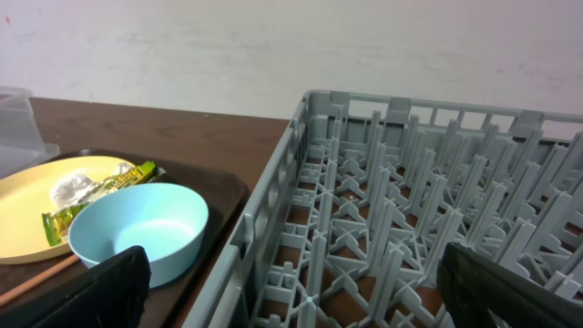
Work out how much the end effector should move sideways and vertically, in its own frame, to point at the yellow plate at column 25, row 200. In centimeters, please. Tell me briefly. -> You'd move 32.7 centimetres to the left and 12.2 centimetres down.
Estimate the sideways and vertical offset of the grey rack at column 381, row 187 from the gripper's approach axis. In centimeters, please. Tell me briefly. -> Move 9.2 centimetres to the right and 7.5 centimetres down.
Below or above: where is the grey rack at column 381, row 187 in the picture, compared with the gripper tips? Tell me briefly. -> In the picture, the grey rack at column 381, row 187 is above the gripper tips.
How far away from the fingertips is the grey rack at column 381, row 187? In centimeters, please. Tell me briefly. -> The grey rack lies roughly 22.4 centimetres from the fingertips.
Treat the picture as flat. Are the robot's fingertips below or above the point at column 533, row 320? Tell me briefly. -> In the picture, the robot's fingertips are above the point at column 533, row 320.
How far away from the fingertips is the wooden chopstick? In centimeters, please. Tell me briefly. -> The wooden chopstick lies roughly 29.2 centimetres from the fingertips.
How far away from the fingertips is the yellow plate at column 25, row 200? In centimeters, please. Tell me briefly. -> The yellow plate lies roughly 42.1 centimetres from the fingertips.
